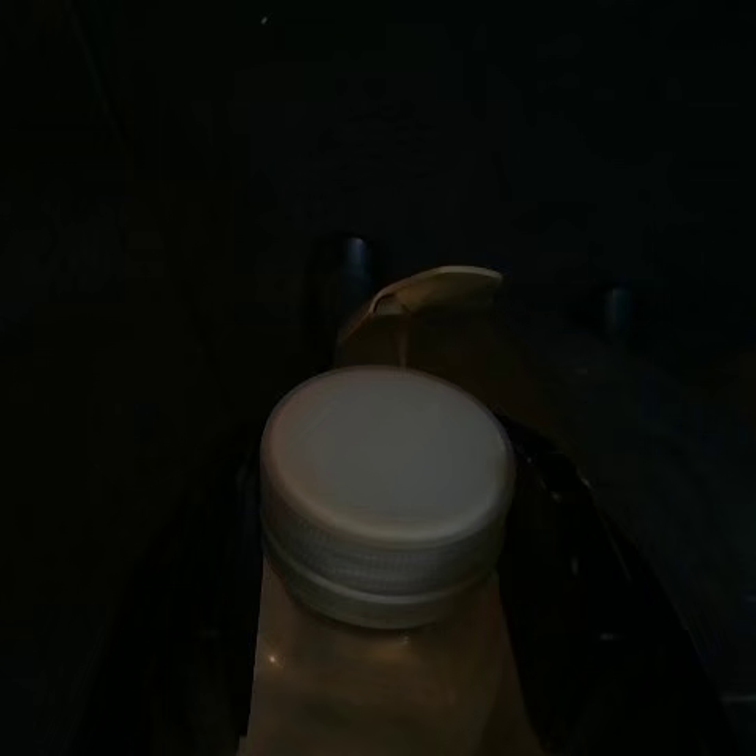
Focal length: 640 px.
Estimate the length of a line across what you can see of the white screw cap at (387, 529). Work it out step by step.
Real size ≈ 3.8 cm
Edges: (387, 367), (387, 629)
Size in the image = 629 - 367 = 262 px
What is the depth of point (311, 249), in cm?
70.9
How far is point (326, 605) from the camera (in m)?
0.089
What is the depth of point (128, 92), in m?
0.545
